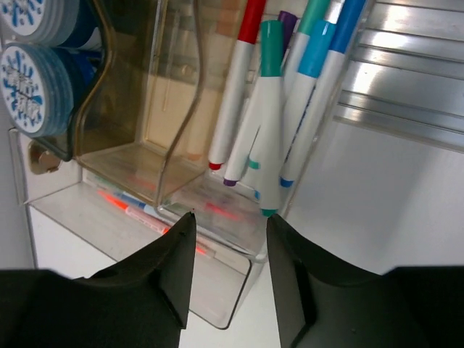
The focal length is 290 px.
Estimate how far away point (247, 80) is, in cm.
19.2
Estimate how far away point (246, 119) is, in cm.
19.6
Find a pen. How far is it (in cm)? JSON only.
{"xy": [307, 128], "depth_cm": 17.8}
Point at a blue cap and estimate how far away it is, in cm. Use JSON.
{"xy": [315, 54], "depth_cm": 16.5}
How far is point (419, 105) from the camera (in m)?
0.170
